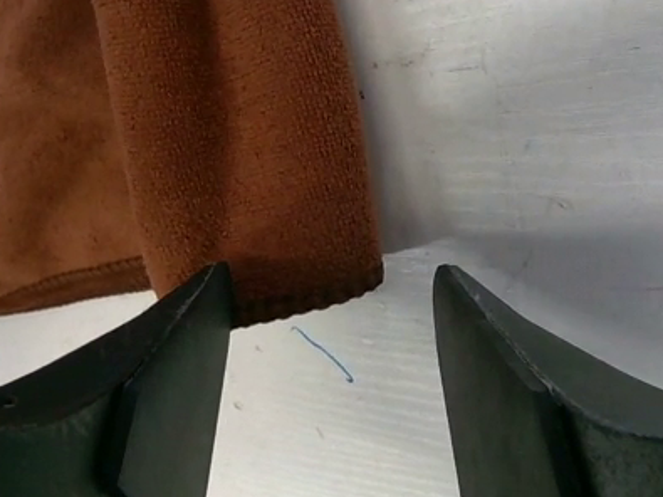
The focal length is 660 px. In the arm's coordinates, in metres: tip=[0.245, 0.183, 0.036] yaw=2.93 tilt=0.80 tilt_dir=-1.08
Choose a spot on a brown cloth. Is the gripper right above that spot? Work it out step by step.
Brown cloth: at (120, 98)
Going straight down, the gripper lands at: (340, 275)
Gap right in the image ≈ -0.051 m
Gap up in the image ≈ 0.039 m
Image right, in the arm's axes = (cos(yaw), sin(yaw)) = (cos(2.93), sin(2.93)) = (-0.978, 0.210)
Image up, in the arm's axes = (-sin(yaw), cos(yaw)) = (-0.210, -0.978)
Move = gap right · image right + gap up · image up = -0.051 · (-0.978, 0.210) + 0.039 · (-0.210, -0.978) = (0.042, -0.049) m
Target = tip + move = (0.245, 0.183) + (0.042, -0.049) = (0.287, 0.134) m
Distance to move = √(0.042² + (-0.049)²) = 0.065 m
Lined up (within 0.02 m)? 0.065 ≥ 0.02, so no
